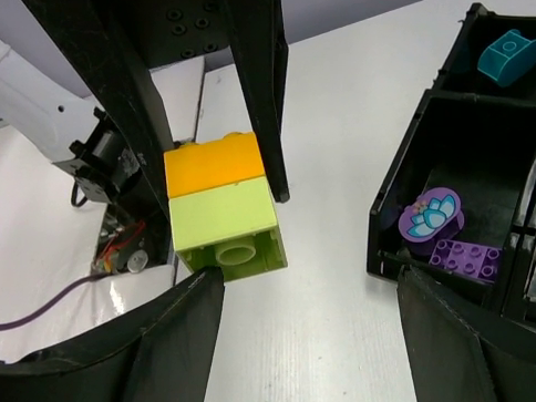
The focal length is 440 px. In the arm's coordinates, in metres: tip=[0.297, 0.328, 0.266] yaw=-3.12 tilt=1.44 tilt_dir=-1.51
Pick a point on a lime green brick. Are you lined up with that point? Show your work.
Lime green brick: at (225, 226)
Going straight down, the gripper lands at: (308, 275)
Offset right in the image ≈ -0.015 m
Offset up in the image ≈ 0.004 m
Image right, in the arm's axes = (cos(yaw), sin(yaw)) = (cos(-3.12), sin(-3.12)) = (-1.000, -0.022)
Image up, in the arm's axes = (-sin(yaw), cos(yaw)) = (0.022, -1.000)
Move = offset right * image right + offset up * image up = -0.015 * (-1.000, -0.022) + 0.004 * (0.022, -1.000) = (0.015, -0.004) m
New position = tip + move = (0.297, 0.328) + (0.015, -0.004) = (0.312, 0.324) m
Distance to move = sqrt(0.015^2 + (-0.004)^2) = 0.016 m
Lined up (within 0.02 m)? 0.016 < 0.02, so yes
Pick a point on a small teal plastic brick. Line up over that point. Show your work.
Small teal plastic brick: at (513, 54)
Going straight down, the gripper lands at: (308, 275)
Offset right in the image ≈ 0.157 m
Offset up in the image ≈ 0.330 m
Image right, in the arm's axes = (cos(yaw), sin(yaw)) = (cos(-3.12), sin(-3.12)) = (-1.000, -0.022)
Image up, in the arm's axes = (-sin(yaw), cos(yaw)) = (0.022, -1.000)
Move = offset right * image right + offset up * image up = 0.157 * (-1.000, -0.022) + 0.330 * (0.022, -1.000) = (-0.150, -0.333) m
New position = tip + move = (0.297, 0.328) + (-0.150, -0.333) = (0.147, -0.005) m
Distance to move = sqrt((-0.150)^2 + (-0.333)^2) = 0.365 m
Lined up before the move (within 0.02 m)? 0.365 >= 0.02, so no
